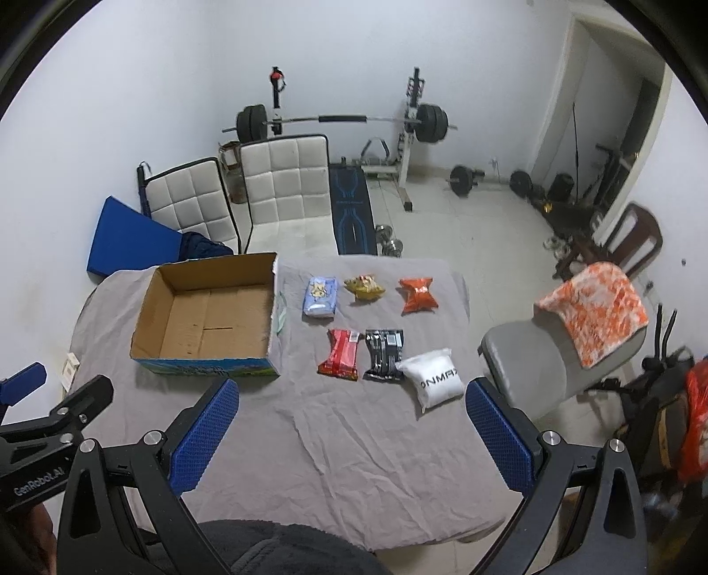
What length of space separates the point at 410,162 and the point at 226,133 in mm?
1648

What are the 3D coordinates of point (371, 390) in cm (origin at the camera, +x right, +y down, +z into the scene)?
(4.4, 18.4, 53.3)

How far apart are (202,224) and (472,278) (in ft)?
5.32

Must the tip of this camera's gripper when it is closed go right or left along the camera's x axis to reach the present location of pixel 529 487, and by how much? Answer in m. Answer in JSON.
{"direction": "right", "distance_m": 0.053}

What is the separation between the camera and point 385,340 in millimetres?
591

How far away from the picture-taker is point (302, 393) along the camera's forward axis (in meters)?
0.52

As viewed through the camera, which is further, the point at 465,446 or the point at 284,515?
the point at 465,446

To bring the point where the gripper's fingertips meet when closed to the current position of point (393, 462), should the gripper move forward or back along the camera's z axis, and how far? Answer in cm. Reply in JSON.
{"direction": "forward", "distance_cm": 31.8}

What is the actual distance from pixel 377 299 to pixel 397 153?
6.498 feet

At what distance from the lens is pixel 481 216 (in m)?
2.10

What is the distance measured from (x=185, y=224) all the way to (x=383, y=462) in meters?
1.24

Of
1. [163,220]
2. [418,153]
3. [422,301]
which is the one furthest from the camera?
[418,153]

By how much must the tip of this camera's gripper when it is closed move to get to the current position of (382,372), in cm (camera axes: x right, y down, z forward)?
(6.4, 11.3, 41.5)

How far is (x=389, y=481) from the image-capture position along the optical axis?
42.5 cm

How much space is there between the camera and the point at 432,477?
42.6 centimetres

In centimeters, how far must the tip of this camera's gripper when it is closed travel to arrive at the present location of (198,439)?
7.8

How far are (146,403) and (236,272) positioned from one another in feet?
1.30

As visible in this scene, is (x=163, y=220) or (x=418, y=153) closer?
(x=163, y=220)

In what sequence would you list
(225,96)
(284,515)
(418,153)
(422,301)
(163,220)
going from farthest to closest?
(418,153), (225,96), (163,220), (422,301), (284,515)

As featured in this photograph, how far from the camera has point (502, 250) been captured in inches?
73.55

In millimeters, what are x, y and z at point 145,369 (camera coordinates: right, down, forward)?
(-504, 170, 515)

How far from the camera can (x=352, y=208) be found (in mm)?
1753

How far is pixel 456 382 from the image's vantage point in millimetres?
497

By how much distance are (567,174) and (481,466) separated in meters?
3.42

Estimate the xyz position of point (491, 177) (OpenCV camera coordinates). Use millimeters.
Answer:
(1510, -1315, 2408)

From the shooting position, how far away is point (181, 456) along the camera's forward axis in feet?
0.21

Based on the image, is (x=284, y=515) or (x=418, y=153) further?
(x=418, y=153)
